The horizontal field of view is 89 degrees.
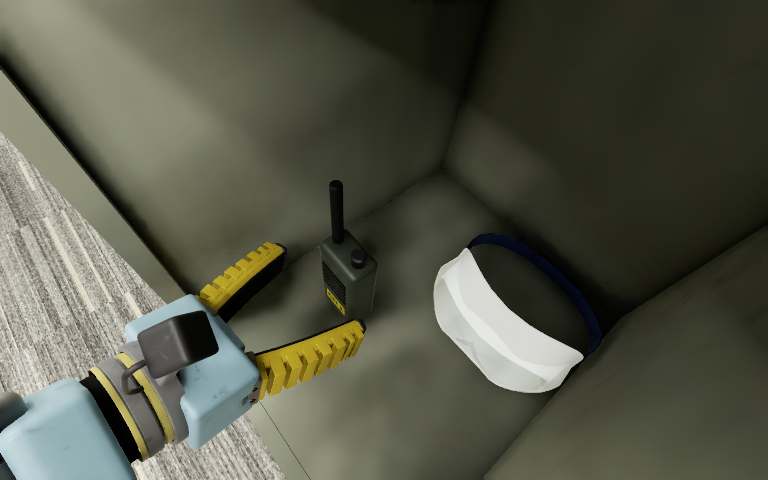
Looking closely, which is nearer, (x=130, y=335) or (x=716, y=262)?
(x=130, y=335)

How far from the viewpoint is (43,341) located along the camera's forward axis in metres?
1.265

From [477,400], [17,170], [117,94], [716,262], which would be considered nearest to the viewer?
[117,94]

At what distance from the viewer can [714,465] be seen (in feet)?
0.406

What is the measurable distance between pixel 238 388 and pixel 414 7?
303mm

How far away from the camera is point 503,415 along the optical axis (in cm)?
37.8

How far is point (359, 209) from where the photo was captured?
18.59 inches

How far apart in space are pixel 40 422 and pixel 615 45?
0.433 metres

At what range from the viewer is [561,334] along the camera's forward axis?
0.429 meters

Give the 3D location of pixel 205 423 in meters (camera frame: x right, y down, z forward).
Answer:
(-0.106, 0.109, 0.231)

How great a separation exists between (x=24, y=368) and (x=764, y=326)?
1.700 m

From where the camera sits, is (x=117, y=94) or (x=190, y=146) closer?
(x=117, y=94)

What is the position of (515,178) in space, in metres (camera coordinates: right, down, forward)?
(0.154, -0.072, 0.457)

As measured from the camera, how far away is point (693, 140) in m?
0.298

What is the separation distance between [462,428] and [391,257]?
196 millimetres

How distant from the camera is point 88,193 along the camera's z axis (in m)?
0.221

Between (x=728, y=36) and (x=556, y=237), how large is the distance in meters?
0.242

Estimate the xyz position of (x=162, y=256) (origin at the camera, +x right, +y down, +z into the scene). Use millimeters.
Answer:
(-175, 13, 308)

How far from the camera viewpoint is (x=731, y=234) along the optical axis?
12.26 inches

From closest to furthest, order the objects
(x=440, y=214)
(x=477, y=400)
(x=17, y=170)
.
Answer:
(x=477, y=400) → (x=440, y=214) → (x=17, y=170)

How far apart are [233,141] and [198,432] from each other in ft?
0.624

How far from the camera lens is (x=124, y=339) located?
1288mm

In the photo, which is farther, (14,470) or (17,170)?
(17,170)
